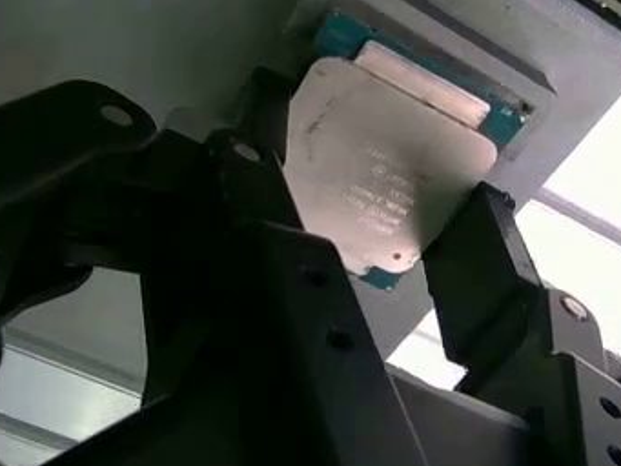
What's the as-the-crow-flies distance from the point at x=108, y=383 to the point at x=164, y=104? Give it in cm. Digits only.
10.4
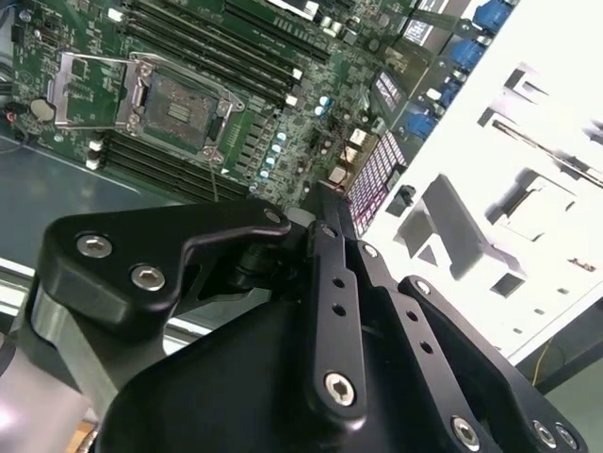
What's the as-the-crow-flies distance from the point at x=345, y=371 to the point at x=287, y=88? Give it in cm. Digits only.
28.4
